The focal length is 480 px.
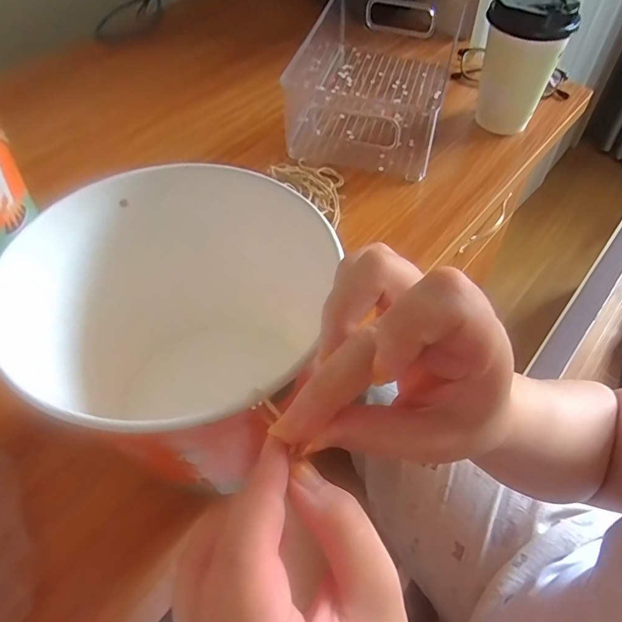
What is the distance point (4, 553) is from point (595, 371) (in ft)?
2.556

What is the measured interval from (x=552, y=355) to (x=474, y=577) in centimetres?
50.2

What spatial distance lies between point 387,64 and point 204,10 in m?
0.297

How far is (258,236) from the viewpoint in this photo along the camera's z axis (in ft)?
1.023

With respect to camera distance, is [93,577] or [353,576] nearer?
[353,576]

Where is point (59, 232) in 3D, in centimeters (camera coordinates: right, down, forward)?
(-12.5, -3.7, 26.0)

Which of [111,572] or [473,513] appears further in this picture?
[473,513]

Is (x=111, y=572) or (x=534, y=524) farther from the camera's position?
(x=534, y=524)

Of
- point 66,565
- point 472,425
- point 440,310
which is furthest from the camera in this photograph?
point 66,565

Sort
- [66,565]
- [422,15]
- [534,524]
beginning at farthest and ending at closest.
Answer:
[422,15]
[534,524]
[66,565]

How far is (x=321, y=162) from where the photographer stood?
0.511 m

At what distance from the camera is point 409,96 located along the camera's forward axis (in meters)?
0.597

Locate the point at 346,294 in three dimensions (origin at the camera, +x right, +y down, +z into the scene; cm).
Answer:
(1.5, -0.5, 18.5)

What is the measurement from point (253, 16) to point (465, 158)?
388 millimetres

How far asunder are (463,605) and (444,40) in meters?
0.677

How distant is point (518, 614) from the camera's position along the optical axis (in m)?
0.367

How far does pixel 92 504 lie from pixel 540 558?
0.391 meters

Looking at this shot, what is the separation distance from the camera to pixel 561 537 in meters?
0.422

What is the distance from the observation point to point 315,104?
574mm

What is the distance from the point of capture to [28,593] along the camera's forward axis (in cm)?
26.5

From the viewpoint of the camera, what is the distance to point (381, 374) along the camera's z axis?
0.540 feet

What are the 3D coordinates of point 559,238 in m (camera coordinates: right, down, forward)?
(0.770, -0.219, 1.434)

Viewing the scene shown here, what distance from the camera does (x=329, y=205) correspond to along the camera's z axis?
0.455m
